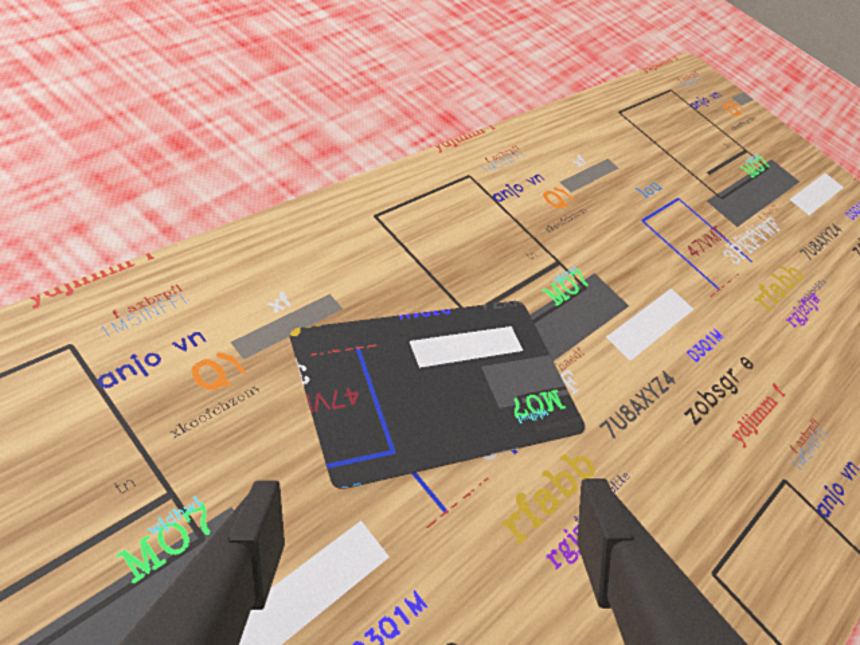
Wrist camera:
(1) Would you need to slide right to line up with the surface at column 122, row 495?
1: No
2: Yes
Solution: 1
(2) How far is the surface at column 784, row 143 from the fingertips, broken down into sideways, up-down and forward-back?
1: 195 millimeters right, 60 millimeters up and 264 millimeters forward
2: 195 millimeters left, 60 millimeters up and 264 millimeters forward
3: 195 millimeters right, 60 millimeters down and 264 millimeters forward
4: 195 millimeters left, 60 millimeters down and 264 millimeters forward
Solution: 1
(3) From the tips of the fingers, how far forward along the approach axis is the surface at column 827, row 391?
1: 122 millimeters
2: 84 millimeters
3: 57 millimeters
Solution: 1
(4) So is the surface at column 827, row 391 left of the fingers, or right of them?
1: right
2: left
Solution: 1
